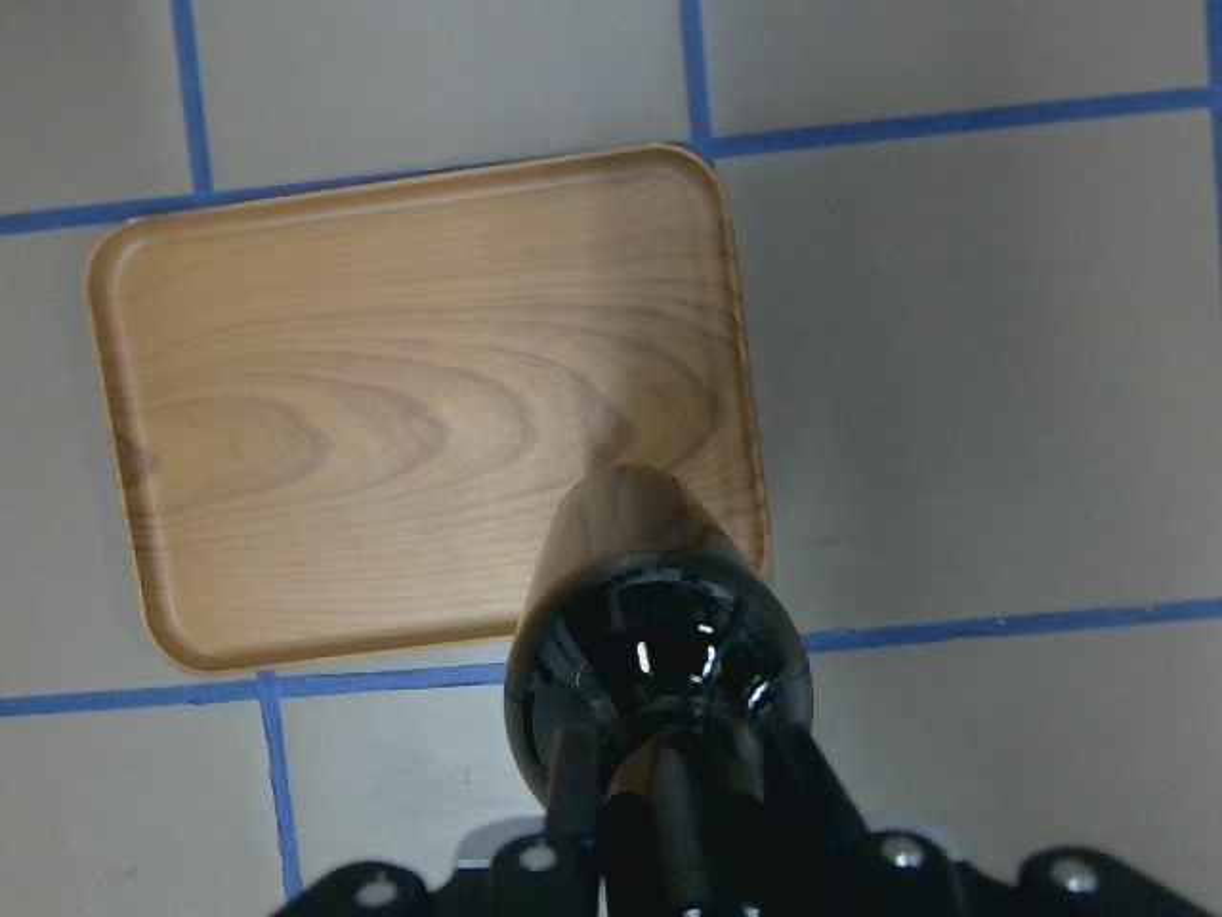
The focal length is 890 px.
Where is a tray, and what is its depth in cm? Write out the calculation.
Position in the image: (367, 383)
Edge pixels: (116, 456), (746, 366)
Size in pixels = √((746 − 116)² + (456 − 366)²) = 636 px
Actual size ≈ 31.2 cm
Distance from the camera = focal length × actual size ÷ size in pixels = 890 × 31.2 ÷ 636 = 43.7 cm
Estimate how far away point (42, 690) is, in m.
0.45
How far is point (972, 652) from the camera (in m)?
0.43
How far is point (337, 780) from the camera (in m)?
0.45
